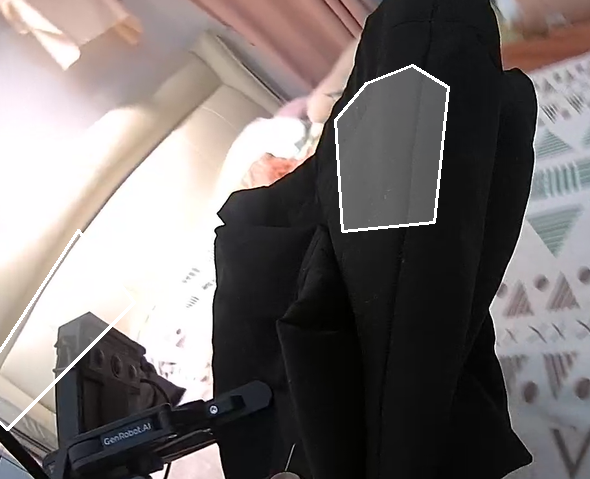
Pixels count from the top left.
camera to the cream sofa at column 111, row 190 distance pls Estimated at 1.29 metres.
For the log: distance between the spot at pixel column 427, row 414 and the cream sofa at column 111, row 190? Around 1.40 metres.
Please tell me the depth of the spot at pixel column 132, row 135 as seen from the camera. Depth: 1.40 metres.
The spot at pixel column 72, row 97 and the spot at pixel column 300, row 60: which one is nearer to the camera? It's the spot at pixel column 72, row 97.
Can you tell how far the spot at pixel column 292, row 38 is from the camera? Around 1.60 metres.
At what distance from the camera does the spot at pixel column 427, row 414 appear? Somewhere near 0.06 metres.
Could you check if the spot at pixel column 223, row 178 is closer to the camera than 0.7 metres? No
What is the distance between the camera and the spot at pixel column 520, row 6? Maybe 0.71 metres.
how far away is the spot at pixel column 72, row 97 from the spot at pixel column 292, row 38 Approximately 0.92 metres.
